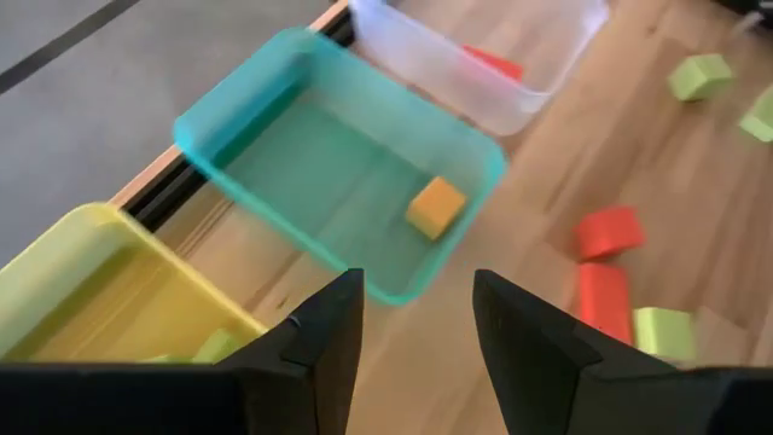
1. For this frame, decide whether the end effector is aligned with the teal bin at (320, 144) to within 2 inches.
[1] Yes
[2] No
2
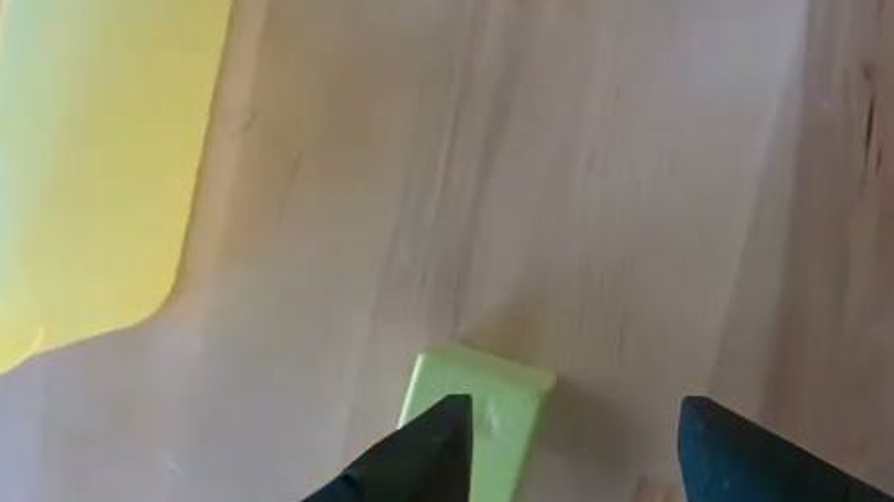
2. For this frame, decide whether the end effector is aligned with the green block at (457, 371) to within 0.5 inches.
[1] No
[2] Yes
1
